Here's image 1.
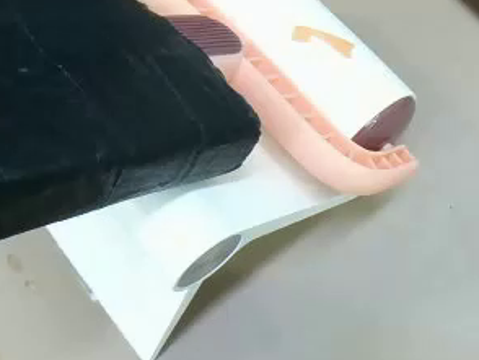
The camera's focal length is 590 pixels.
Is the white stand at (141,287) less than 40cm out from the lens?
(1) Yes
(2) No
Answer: 1
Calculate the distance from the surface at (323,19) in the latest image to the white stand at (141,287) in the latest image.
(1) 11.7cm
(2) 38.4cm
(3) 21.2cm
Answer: 1
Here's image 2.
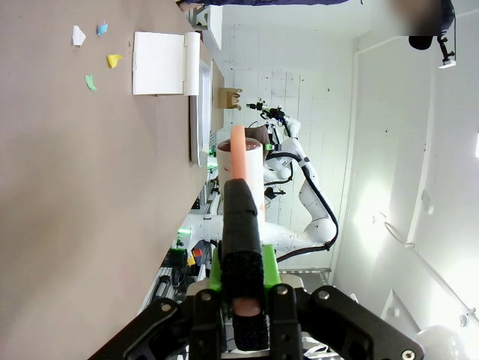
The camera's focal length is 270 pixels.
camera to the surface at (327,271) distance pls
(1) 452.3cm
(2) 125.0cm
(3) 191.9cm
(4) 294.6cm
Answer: 1
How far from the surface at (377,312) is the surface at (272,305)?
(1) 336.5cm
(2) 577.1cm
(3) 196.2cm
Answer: 1
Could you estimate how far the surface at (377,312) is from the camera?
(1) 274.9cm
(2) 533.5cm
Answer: 1
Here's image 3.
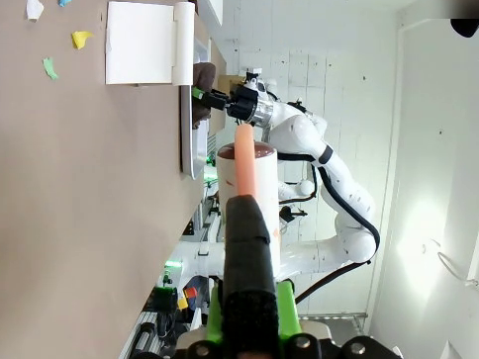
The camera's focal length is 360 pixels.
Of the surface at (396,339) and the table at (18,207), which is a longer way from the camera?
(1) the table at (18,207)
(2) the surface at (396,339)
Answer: 2
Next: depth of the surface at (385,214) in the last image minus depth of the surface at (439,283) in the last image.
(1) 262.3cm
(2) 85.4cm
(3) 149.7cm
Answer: 3
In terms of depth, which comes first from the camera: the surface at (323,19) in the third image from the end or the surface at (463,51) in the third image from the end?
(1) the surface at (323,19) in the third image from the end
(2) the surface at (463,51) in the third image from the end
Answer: 1
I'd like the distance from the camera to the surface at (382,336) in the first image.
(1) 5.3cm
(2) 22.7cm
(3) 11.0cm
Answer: 2
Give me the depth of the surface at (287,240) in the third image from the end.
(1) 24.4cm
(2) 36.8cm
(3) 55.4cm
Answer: 1
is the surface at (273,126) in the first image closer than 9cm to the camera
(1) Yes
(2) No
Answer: 2
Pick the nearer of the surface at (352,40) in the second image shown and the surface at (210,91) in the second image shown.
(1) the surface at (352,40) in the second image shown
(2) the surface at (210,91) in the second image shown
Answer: 2
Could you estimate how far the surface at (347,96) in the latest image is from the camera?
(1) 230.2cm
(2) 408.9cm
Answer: 2
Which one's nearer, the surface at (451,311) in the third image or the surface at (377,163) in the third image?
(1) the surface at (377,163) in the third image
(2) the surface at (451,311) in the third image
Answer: 2
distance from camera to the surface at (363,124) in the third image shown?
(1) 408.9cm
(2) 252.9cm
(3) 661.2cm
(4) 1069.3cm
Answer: 1
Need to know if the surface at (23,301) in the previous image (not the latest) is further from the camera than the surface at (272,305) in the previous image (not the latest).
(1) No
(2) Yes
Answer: 2
